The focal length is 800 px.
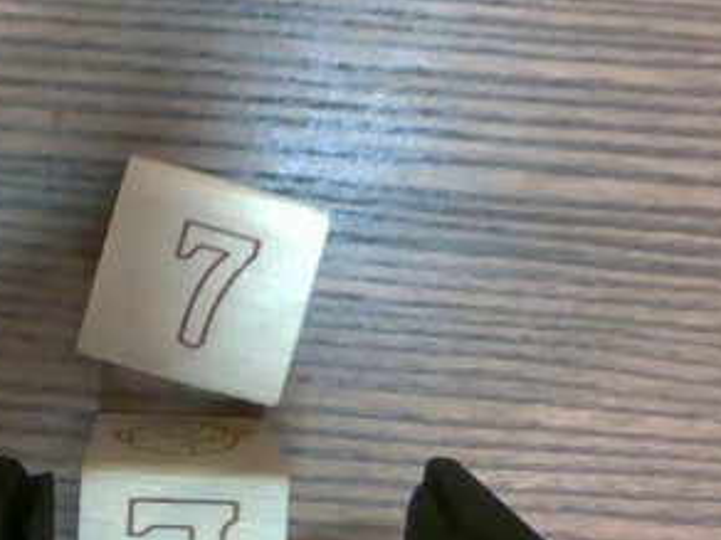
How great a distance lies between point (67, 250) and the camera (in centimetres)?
13.7

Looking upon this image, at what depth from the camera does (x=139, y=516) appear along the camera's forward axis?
0.373 feet

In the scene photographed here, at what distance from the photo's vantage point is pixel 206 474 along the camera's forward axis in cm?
11.6

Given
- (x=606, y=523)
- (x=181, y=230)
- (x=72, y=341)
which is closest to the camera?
(x=181, y=230)

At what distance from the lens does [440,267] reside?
153mm

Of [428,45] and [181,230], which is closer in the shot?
[181,230]

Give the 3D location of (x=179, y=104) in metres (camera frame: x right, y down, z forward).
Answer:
(-0.033, -0.030, 0.140)

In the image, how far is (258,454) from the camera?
4.99 inches

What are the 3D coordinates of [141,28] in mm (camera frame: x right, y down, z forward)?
(-39, -43, 137)

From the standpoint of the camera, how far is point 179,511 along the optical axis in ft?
0.38

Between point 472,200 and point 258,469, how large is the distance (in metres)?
0.06

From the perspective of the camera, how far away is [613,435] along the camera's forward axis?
0.16 metres

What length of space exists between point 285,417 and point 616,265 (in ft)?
0.22

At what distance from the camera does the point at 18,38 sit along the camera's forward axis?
0.13m

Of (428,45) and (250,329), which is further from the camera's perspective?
(428,45)

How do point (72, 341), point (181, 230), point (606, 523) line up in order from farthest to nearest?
point (606, 523) > point (72, 341) > point (181, 230)

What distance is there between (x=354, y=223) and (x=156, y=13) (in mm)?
52

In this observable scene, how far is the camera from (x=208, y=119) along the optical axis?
141mm

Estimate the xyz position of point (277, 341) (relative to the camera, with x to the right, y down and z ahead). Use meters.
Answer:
(-0.012, 0.010, 0.115)

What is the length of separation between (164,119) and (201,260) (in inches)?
1.56

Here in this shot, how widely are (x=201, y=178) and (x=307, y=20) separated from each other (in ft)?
0.15

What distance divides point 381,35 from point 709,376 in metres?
0.09
